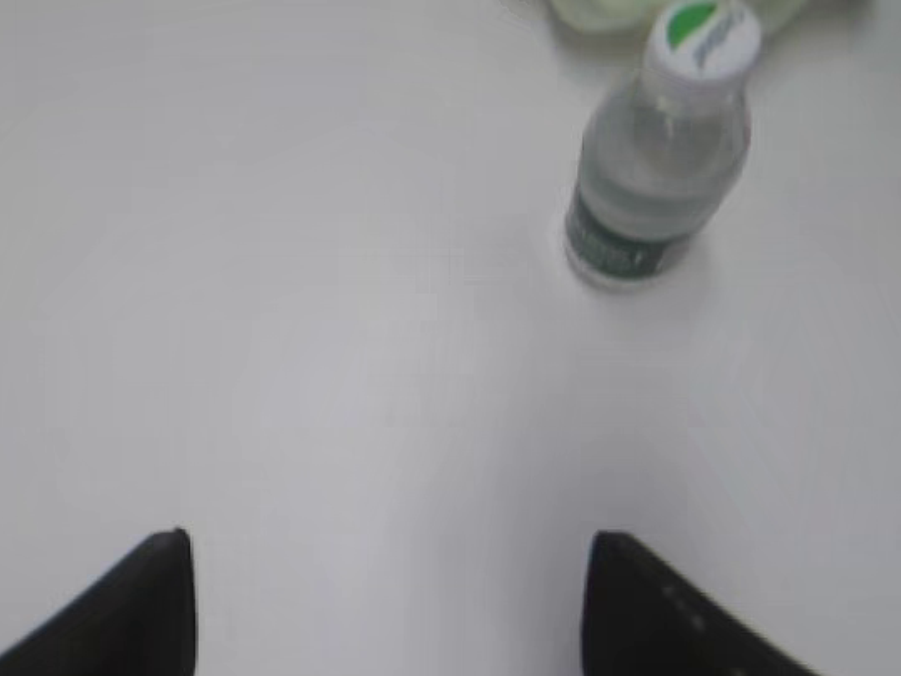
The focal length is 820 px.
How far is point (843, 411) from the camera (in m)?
0.37
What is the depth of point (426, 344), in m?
0.41
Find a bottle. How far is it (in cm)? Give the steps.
Location: (664, 142)
Endpoints: (604, 101), (730, 186)
Span in the image = √((730 - 604)² + (186 - 101)²) = 152 px
Real span ≈ 5.4 cm
Distance = focal length × real span / span in the image = 820 × 5.4 / 152 = 29.1 cm
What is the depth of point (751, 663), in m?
0.08
